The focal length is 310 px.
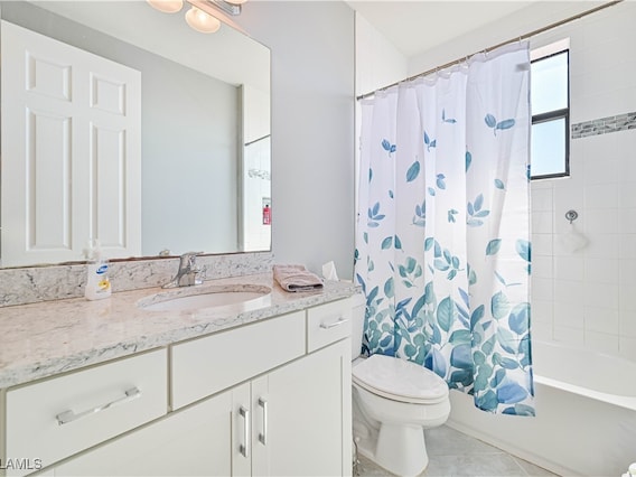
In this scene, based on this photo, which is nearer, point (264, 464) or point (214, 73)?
point (264, 464)

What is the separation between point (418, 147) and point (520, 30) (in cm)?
123

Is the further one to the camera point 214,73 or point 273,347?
point 214,73

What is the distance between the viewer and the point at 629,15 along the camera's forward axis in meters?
1.80

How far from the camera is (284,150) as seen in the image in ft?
5.46

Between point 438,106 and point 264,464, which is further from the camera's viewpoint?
point 438,106

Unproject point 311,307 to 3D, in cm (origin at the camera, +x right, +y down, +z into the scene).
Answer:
(-2, 22, 102)

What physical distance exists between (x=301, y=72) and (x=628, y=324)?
94.4 inches

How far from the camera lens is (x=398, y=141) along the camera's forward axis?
1.89 meters

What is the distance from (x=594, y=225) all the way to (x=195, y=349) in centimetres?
237

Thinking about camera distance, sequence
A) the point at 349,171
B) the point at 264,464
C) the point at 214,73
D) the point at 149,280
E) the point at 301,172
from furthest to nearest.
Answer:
the point at 349,171 → the point at 301,172 → the point at 214,73 → the point at 149,280 → the point at 264,464

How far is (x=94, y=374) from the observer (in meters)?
0.56

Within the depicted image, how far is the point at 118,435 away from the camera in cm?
60

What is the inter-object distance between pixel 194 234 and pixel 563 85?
8.29 ft

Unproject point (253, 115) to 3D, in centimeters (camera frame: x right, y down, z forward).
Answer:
(-31, -59, 152)

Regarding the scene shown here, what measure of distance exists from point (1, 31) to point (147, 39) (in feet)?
1.40

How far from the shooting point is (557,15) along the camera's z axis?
1.98 metres

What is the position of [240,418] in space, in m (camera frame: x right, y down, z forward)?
(-0.20, 0.46, 0.80)

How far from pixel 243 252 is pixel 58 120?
0.79m

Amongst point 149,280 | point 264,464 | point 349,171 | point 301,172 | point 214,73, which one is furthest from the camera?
point 349,171

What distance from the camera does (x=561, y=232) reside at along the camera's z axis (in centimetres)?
204

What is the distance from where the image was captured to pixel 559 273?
2.04m

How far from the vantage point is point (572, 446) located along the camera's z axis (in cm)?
143
